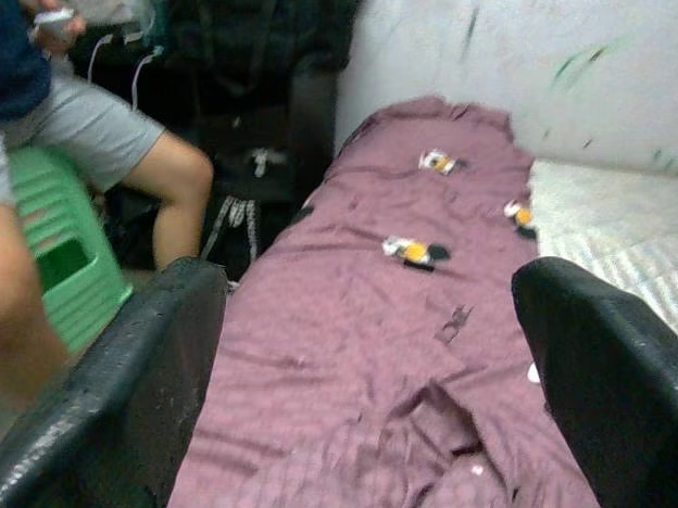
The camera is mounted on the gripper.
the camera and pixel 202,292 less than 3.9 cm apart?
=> No
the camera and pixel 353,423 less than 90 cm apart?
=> Yes
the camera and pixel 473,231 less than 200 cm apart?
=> Yes
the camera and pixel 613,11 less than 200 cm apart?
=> Yes
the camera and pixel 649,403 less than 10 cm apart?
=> Yes
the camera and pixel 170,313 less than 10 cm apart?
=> Yes
